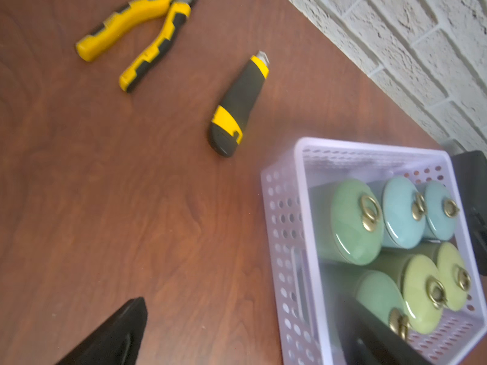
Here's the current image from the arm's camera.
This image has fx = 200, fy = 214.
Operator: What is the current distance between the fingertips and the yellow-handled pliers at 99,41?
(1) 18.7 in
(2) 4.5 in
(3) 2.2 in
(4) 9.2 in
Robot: 4
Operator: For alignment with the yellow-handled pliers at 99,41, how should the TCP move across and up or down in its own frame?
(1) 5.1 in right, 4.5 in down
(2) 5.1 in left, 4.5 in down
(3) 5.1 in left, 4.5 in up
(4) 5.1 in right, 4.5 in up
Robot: 3
